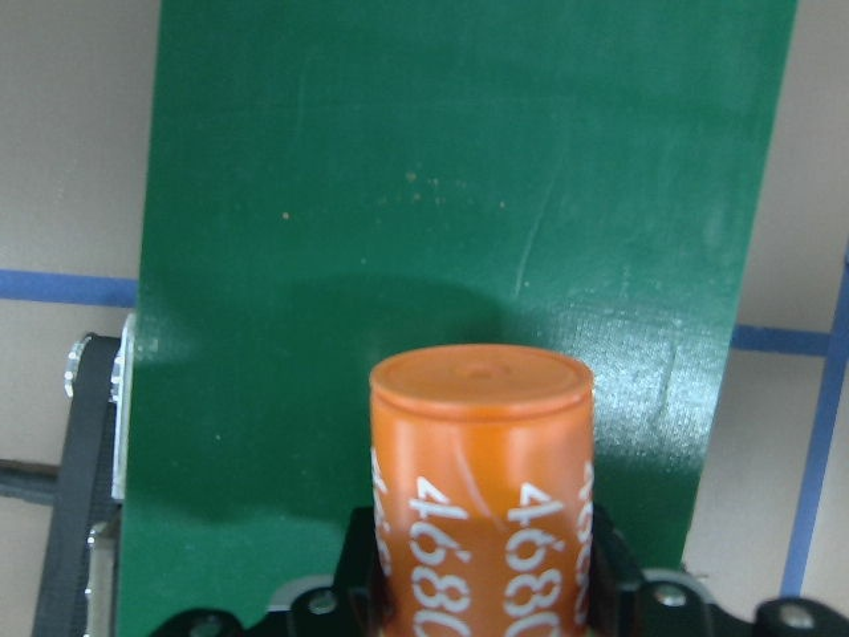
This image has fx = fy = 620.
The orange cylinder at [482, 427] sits 6.2 cm from the gripper's fingertips.
